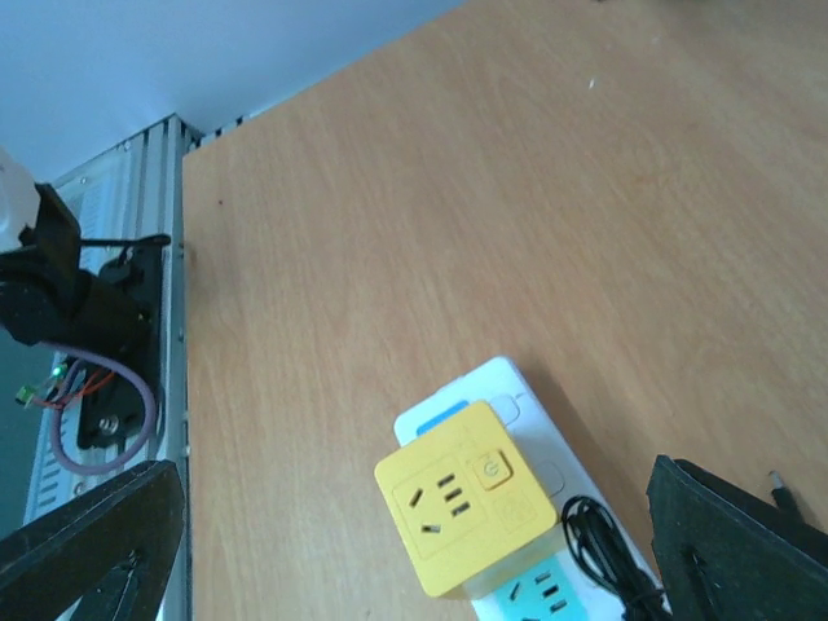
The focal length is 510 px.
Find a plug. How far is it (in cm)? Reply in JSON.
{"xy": [472, 514], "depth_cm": 19.7}
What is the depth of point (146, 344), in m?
0.427
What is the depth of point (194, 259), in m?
0.480
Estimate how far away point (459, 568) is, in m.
0.189
